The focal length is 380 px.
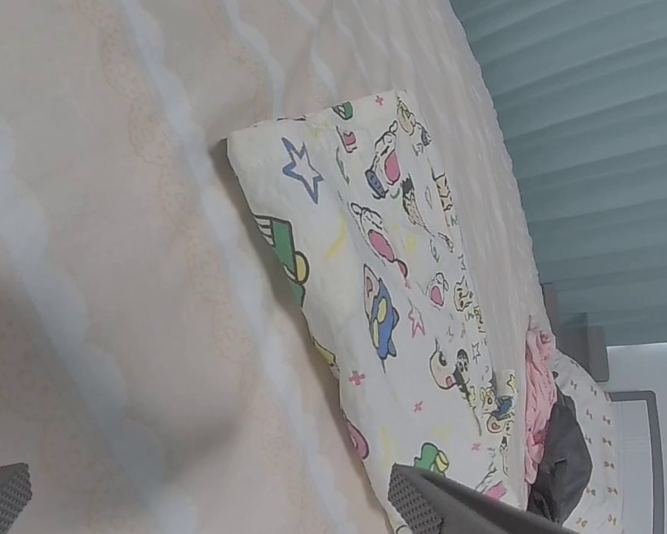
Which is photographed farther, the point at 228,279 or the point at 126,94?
the point at 228,279

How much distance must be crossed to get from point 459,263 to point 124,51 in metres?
0.389

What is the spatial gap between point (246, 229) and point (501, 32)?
1.511m

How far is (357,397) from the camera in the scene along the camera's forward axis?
0.610 ft

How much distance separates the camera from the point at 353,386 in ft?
0.602

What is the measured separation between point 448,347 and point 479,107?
753mm

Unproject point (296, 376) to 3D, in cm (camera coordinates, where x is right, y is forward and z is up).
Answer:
(-1.7, 18.3, -5.3)

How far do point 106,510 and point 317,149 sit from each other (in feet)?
0.581

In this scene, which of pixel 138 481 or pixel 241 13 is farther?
pixel 241 13

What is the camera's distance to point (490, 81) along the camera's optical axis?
137.5cm

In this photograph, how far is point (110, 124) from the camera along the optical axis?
4.62 inches

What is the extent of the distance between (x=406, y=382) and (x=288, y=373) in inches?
3.44

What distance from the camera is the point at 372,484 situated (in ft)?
0.699

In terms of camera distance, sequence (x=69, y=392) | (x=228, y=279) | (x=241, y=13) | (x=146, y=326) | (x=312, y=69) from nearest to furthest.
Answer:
(x=69, y=392) < (x=146, y=326) < (x=228, y=279) < (x=241, y=13) < (x=312, y=69)

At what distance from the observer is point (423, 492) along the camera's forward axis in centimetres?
8.5

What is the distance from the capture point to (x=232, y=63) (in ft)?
0.586

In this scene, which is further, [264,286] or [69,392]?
[264,286]

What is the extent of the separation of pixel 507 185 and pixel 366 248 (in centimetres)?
96.1

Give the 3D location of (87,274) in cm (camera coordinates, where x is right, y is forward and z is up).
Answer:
(-7.7, 10.4, -0.2)

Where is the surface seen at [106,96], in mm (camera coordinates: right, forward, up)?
(-79, 117, 65)

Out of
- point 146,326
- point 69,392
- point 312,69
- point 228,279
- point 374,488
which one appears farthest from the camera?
point 312,69

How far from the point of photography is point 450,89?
639mm

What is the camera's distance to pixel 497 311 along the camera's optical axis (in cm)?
63.8
